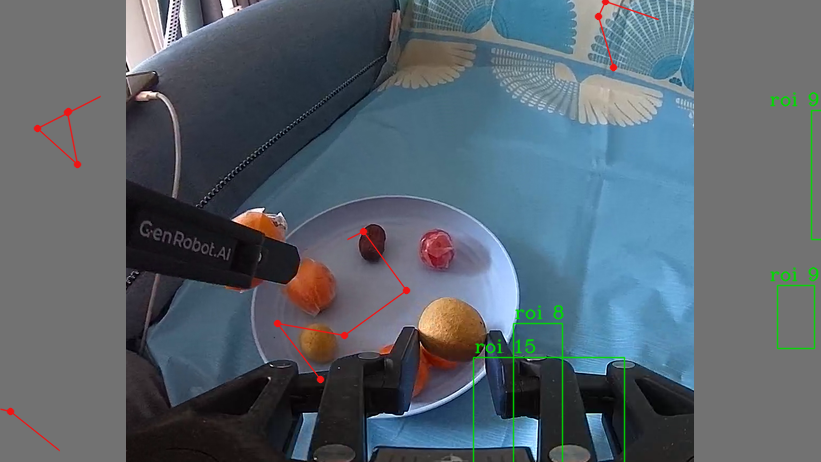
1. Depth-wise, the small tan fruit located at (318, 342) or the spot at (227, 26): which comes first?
the small tan fruit located at (318, 342)
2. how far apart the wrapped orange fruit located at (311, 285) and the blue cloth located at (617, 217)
0.286 metres
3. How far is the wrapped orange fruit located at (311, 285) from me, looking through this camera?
0.288 metres
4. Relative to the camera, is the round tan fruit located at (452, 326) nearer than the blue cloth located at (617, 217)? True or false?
true
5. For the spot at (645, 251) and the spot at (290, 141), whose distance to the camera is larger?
the spot at (290, 141)
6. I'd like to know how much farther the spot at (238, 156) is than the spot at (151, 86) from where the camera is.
0.096 metres
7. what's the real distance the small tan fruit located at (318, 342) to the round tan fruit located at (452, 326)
0.159 metres
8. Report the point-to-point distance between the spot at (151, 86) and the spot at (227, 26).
0.157 metres
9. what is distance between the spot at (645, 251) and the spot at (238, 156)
0.410 metres
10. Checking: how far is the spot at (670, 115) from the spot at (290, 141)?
0.515 metres
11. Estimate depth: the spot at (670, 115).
0.466 metres
